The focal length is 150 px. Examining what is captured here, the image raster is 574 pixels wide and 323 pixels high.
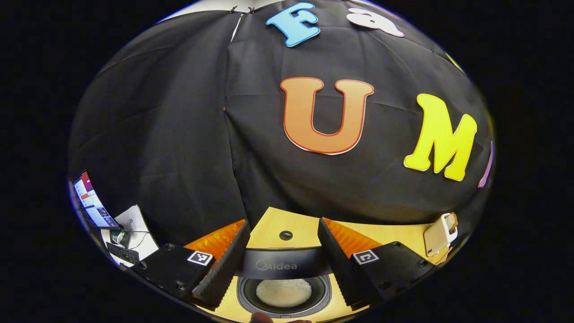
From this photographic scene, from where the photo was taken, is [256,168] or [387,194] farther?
[256,168]

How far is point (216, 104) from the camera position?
0.51 m

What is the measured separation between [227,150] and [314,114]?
1.376 ft

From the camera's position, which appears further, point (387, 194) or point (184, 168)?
point (184, 168)

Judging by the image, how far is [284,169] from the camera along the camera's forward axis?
541 mm

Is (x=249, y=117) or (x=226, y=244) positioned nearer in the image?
(x=226, y=244)

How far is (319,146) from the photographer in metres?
0.46

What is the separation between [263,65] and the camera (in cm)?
43.9

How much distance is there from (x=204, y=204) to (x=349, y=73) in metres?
0.89

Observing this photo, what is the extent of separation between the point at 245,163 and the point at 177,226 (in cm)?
60.2

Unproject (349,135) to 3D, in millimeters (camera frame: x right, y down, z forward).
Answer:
(197, -98, 408)

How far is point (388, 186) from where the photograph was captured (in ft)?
1.26

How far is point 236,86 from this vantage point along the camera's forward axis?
1.611 ft

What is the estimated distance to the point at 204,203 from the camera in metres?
0.61

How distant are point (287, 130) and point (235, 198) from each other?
0.49 metres

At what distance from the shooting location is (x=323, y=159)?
1.528 ft

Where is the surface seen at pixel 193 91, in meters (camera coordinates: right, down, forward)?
(-0.380, -0.333, 0.418)
